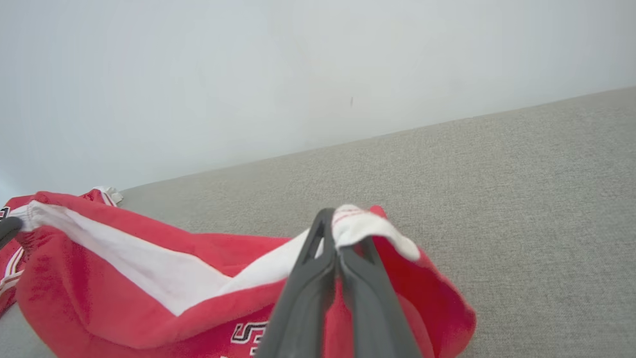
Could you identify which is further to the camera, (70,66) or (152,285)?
(70,66)

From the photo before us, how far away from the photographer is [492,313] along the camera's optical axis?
17.2 centimetres

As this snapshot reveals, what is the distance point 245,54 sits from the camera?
0.60 metres

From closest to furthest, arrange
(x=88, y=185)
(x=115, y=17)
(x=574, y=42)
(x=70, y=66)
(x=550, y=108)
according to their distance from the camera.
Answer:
(x=550, y=108) < (x=574, y=42) < (x=115, y=17) < (x=70, y=66) < (x=88, y=185)

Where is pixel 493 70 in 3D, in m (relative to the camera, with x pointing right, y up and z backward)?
(0.287, 0.178, -0.497)

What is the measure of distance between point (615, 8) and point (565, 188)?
0.39 meters

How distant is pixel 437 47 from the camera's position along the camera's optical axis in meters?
0.50

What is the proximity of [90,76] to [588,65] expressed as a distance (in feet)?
3.08

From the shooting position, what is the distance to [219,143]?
72.4 centimetres

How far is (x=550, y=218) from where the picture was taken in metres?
0.21

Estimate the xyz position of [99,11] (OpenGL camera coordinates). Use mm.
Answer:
(-402, 308, -632)

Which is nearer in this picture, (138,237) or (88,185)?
(138,237)

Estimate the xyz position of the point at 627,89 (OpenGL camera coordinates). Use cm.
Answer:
(36.6, 10.9, -33.3)

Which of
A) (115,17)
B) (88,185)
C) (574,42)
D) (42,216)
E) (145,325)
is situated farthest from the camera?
(88,185)

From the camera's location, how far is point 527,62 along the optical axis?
47.6 centimetres

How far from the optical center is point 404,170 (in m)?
0.32

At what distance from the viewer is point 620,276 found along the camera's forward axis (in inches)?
6.23

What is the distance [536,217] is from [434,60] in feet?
1.23

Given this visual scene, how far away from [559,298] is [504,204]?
0.09 m

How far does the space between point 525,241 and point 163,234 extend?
9.66 inches

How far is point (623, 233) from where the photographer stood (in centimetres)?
17.8

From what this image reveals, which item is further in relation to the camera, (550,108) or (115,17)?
(115,17)

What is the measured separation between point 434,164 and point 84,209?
0.30 m
